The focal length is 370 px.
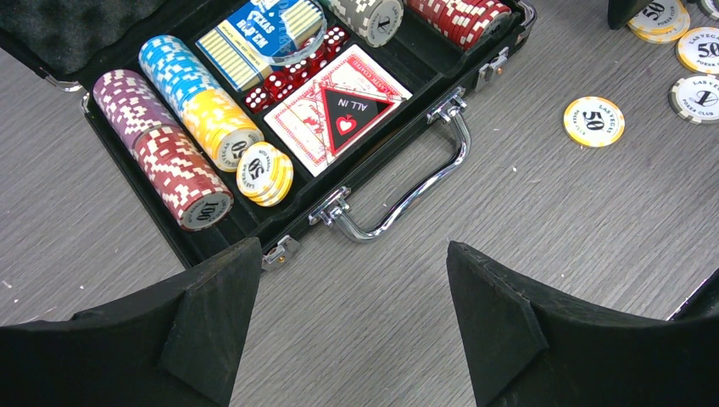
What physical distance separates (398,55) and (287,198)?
5.62 inches

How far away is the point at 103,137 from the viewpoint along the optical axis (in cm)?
27.2

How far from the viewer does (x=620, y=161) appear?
0.250m

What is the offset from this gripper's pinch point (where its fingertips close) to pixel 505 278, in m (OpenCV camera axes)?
(0.043, 0.002, -0.050)

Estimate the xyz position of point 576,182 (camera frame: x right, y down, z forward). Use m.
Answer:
(0.150, -0.015, 0.250)

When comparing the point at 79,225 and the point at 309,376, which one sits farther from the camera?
the point at 79,225

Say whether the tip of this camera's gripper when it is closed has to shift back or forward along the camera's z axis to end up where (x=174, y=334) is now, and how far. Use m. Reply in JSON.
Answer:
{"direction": "back", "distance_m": 0.068}

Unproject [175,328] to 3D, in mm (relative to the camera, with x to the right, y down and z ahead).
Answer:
(-41, 28, 81)

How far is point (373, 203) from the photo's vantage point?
26.5 centimetres

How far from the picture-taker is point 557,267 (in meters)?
0.236

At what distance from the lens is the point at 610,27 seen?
281 mm

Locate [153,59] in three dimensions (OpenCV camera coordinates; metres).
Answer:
(-0.155, -0.109, 0.273)

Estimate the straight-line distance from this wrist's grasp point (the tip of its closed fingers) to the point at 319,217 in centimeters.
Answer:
8.9

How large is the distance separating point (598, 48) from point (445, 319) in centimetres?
23.5

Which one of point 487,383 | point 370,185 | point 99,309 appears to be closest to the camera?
point 99,309

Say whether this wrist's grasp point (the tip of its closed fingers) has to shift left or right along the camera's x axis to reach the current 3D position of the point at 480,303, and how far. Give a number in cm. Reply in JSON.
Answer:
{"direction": "right", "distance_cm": 3.9}

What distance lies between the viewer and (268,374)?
241 mm

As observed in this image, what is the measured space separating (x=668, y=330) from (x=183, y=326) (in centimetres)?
9.0

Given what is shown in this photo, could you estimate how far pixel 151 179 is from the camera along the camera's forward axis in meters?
0.248

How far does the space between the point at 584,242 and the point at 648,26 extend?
0.178 m

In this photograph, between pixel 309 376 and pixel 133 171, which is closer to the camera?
pixel 309 376

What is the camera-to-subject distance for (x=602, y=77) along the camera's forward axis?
0.270 meters

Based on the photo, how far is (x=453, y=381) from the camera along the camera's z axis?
8.85 inches

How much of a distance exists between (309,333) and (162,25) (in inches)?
10.42

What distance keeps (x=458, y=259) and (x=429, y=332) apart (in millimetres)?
120

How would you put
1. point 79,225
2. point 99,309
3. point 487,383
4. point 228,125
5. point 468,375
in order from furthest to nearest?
point 79,225
point 228,125
point 468,375
point 487,383
point 99,309
